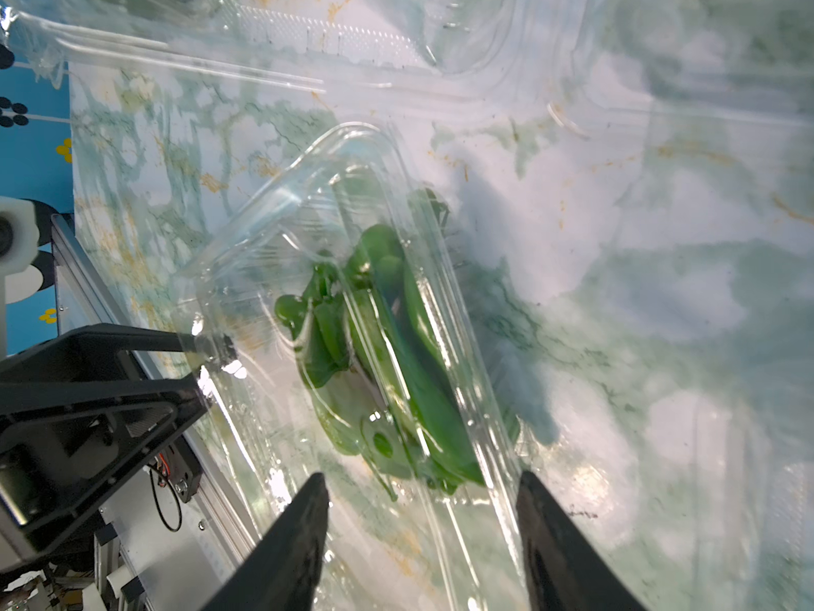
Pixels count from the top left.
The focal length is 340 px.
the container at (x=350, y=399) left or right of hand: left
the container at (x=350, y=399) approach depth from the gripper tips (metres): 0.05
